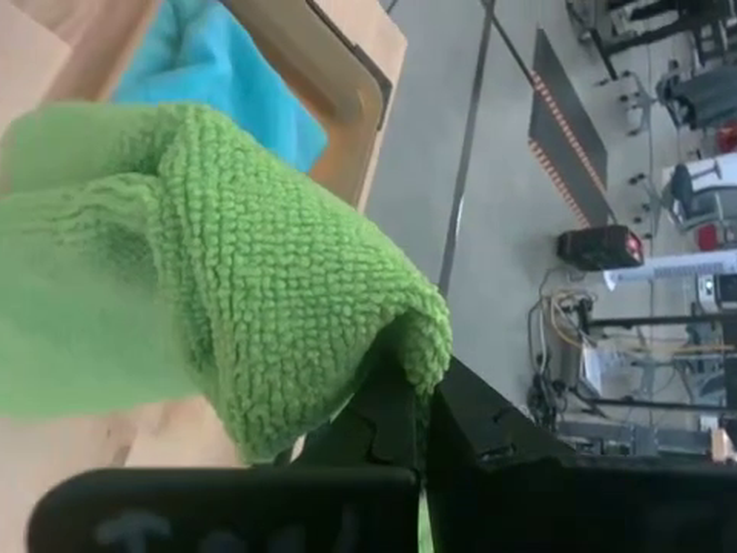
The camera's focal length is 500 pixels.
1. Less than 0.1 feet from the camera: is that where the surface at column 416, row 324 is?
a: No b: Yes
a
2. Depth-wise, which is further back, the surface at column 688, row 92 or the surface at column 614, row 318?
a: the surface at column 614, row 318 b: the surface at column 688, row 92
b
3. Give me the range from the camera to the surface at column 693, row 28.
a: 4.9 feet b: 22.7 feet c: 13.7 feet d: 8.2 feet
c
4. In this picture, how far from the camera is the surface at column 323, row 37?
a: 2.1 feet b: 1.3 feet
b
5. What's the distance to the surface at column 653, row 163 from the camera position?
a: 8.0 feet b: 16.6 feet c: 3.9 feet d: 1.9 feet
b
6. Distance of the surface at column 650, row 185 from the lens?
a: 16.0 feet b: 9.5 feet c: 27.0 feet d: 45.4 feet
a
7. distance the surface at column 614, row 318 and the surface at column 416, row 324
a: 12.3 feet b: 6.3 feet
a
